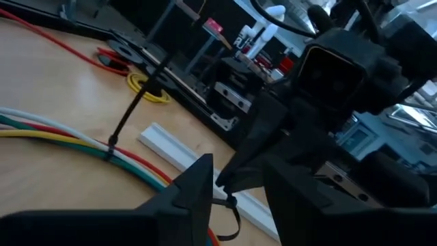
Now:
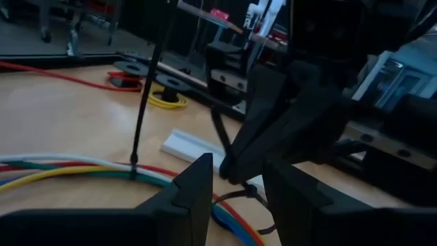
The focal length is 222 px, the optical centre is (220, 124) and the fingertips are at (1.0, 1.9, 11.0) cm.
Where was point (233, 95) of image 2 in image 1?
[229, 109]
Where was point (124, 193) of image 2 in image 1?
[94, 172]
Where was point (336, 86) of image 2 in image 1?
[324, 129]
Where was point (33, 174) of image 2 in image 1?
[6, 130]
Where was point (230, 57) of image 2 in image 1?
[238, 76]
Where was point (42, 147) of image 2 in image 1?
[19, 104]
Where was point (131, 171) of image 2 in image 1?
[107, 151]
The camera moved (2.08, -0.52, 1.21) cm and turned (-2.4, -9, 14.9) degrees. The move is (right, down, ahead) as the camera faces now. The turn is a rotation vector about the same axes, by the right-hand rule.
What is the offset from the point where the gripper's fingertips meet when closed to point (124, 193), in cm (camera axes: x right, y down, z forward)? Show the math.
Match in image 1: (94, 172)
Lens distortion: small
With the camera's turn undone = (94, 172) rotated by (2.4, 9, -14.9) degrees = (151, 184)
Parallax in x = 151 − 124 = 27 px
Pixels from centre = 151 − 220 = -69 px
Depth = (focal length × move right − pixels from centre × move ahead) / parallax = (222 × 2.08 − (-69) × 1.21) / 27 = (461.76 − (-83.49)) / 27 = 545.25 / 27 = 20.2 cm
Right of the camera = (x − centre x) × depth / focal length = (124 − 220) × 20.2 / 222 = -8.7 cm
Down from the camera = (y − centre y) × depth / focal length = (193 − 124) × 20.2 / 222 = 6.3 cm
Offset = (right, down, depth) − fingertips = (-8.7, 6.3, 20.2) − (1.0, 1.9, 11.0) = (-9.7, 4.4, 9.2) cm
Between the fingers? no
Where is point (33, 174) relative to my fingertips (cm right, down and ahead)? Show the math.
Match in image 1: (6, 130)
Lens distortion: small
With the camera's turn undone = (6, 130) rotated by (2.4, 9, -14.9) degrees = (72, 164)
Parallax in x = 72 − 33 = 39 px
Pixels from centre = 72 − 220 = -148 px
Depth = (focal length × move right − pixels from centre × move ahead) / parallax = (222 × 2.08 − (-148) × 1.21) / 39 = (461.76 − (-179.08)) / 39 = 640.84 / 39 = 16.4 cm
Right of the camera ≈ -14.0 cm
Down from the camera ≈ 3.7 cm
Offset = (right, down, depth) − fingertips = (-14.0, 3.7, 16.4) − (1.0, 1.9, 11.0) = (-15.0, 1.8, 5.4) cm
Between the fingers? no
